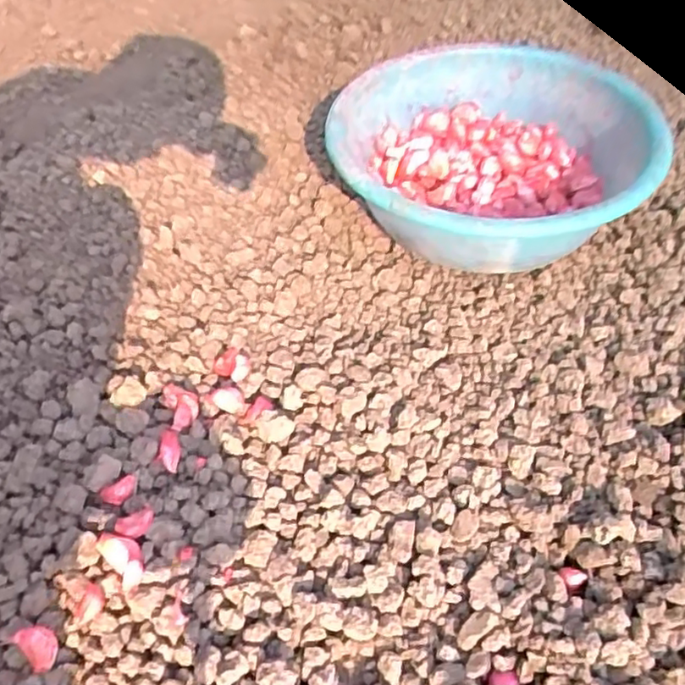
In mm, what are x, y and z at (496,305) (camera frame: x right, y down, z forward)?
(146, -35, 618)

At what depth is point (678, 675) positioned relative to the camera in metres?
0.392

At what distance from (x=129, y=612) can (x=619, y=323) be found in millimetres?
475

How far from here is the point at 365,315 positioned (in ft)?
2.038

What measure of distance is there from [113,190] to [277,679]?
1.848 feet

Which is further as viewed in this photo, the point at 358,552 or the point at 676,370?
the point at 676,370

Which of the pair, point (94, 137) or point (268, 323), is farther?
point (94, 137)

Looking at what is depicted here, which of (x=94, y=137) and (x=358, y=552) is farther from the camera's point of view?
(x=94, y=137)

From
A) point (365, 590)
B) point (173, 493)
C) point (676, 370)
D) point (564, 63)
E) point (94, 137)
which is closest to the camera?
point (365, 590)

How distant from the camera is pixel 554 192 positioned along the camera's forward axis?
0.679 metres

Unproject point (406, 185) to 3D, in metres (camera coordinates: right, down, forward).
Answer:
(0.069, -0.168, 0.696)

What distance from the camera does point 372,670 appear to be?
0.426 meters

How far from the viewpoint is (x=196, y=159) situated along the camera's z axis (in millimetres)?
787

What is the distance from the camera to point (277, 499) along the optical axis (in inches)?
19.46

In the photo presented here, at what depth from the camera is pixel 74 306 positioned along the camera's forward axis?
24.91 inches

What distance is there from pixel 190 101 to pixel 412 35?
378 millimetres

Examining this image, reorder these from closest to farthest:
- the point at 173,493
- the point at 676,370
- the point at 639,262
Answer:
1. the point at 173,493
2. the point at 676,370
3. the point at 639,262

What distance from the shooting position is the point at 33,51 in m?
1.076

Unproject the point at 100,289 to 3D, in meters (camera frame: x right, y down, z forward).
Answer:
(-0.243, -0.053, 0.653)

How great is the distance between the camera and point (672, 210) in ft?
2.344

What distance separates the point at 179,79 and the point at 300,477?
68.3 centimetres

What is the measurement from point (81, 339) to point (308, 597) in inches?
12.92

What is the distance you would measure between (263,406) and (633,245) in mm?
421
